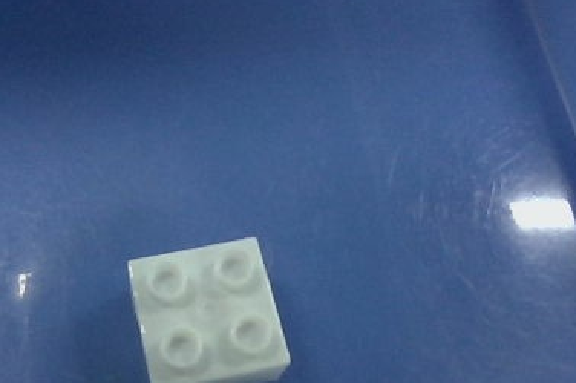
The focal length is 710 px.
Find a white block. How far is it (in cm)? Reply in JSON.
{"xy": [204, 301], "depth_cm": 16.7}
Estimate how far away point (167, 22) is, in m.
0.223
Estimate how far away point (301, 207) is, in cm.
20.1
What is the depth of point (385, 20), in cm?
23.0
